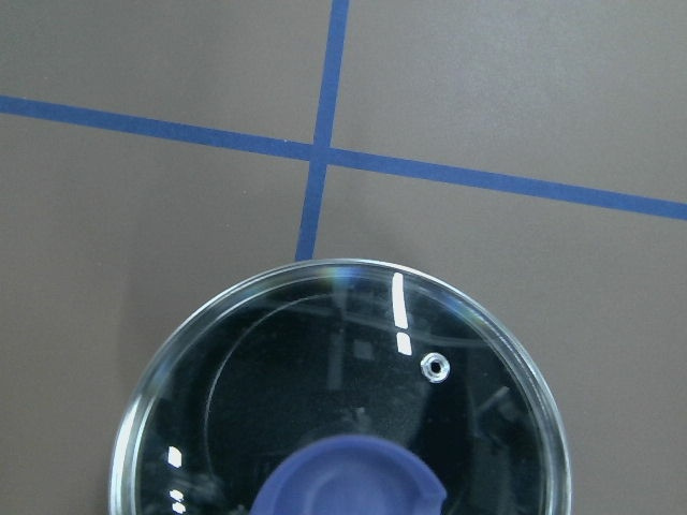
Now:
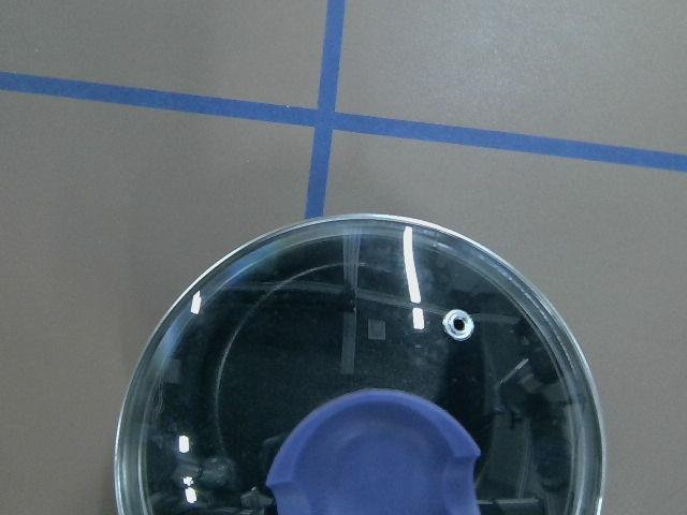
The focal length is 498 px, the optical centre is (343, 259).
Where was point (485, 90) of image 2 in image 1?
[475, 132]
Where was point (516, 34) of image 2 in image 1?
[507, 79]
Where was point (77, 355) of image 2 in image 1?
[74, 372]
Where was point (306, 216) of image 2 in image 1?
[298, 248]
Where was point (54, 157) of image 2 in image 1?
[59, 181]
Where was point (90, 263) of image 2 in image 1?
[90, 284]
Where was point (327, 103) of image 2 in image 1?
[323, 139]
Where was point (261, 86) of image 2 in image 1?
[260, 120]
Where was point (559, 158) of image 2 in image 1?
[543, 199]
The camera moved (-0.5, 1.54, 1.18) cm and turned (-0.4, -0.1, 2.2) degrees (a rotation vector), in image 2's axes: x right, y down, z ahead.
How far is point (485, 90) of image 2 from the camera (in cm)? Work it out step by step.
In image 1: (475, 132)
Lens distortion: small
Corrected for the turn = (475, 132) rotated by (0.4, 0.1, -2.2) degrees = (471, 123)
Shift in y = 123 - 90 = 33 px
Pixels from centre = 123 - 259 = -136 px
Depth = (focal length · move down - pixels from centre · move ahead) / shift = (498 · 1.54 - (-136) · 1.18) / 33 = (766.92 - (-160.48)) / 33 = 927.4 / 33 = 28.1 cm
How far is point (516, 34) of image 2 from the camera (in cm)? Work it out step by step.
In image 1: (507, 79)
Lens distortion: small
Corrected for the turn = (507, 79) rotated by (0.4, 0.1, -2.2) degrees = (501, 69)
Shift in y = 69 - 34 = 35 px
Pixels from centre = 69 - 259 = -190 px
Depth = (focal length · move down - pixels from centre · move ahead) / shift = (498 · 1.54 - (-190) · 1.18) / 35 = (766.92 - (-224.2)) / 35 = 991.12 / 35 = 28.3 cm
